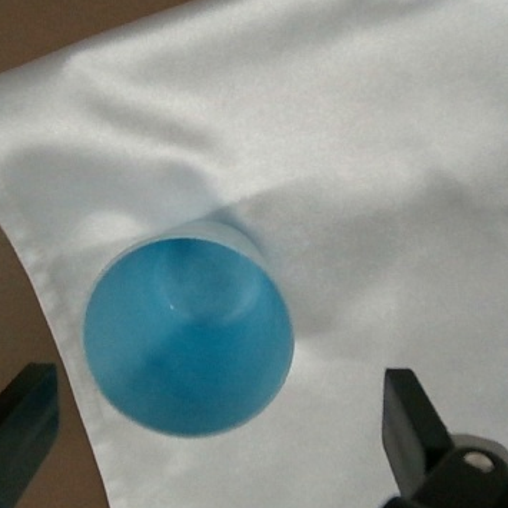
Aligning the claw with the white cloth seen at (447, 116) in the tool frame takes 4 inches to the right and 3 inches up.
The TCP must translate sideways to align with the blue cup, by 1 inch to the left.
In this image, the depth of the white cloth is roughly 11 inches.
